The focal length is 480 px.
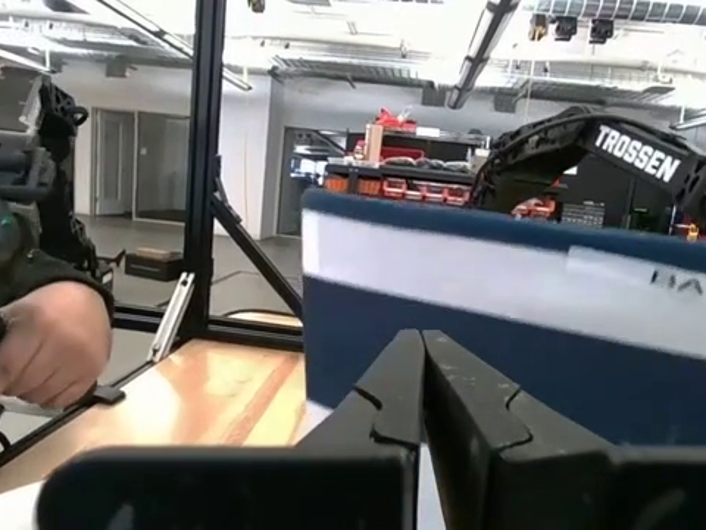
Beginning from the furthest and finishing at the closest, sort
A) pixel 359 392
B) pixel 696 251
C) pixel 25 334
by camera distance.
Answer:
pixel 25 334 > pixel 696 251 > pixel 359 392

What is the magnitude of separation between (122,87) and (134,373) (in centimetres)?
541.5

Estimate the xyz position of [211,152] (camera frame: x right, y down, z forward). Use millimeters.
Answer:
(-218, -174, 742)

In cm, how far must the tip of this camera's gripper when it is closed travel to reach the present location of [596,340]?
10.4

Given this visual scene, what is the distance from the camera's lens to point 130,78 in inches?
202.88

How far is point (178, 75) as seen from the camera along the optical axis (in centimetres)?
512.8

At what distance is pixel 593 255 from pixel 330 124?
5.24 meters

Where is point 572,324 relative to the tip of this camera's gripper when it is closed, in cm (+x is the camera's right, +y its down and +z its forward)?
(6.9, 0.4, 6.9)

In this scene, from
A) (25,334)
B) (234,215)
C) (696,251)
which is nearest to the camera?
(696,251)

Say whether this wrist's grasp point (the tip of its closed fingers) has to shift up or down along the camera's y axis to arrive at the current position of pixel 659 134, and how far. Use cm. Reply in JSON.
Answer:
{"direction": "up", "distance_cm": 13.1}

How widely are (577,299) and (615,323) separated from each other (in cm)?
1.6

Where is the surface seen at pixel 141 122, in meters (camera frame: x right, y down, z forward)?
(-2.273, -1.534, 5.204)

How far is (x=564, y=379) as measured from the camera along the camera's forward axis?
0.597ft

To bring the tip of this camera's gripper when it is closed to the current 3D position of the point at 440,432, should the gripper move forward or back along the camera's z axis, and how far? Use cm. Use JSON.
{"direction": "back", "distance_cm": 2.6}

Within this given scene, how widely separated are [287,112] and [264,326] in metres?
4.76

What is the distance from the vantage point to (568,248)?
0.17 m

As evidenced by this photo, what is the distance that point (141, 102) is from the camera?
5165 millimetres

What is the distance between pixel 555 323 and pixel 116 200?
574.5 centimetres

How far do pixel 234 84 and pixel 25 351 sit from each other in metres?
5.49

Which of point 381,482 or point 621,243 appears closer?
point 381,482

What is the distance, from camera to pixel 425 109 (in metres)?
5.05

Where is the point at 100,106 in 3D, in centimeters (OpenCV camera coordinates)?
(-270.1, -169.8, 517.9)

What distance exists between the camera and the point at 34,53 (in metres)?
5.03

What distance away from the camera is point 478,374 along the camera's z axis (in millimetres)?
78

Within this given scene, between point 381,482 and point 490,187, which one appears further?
point 490,187

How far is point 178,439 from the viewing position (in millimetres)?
489

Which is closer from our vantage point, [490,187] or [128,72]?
[490,187]
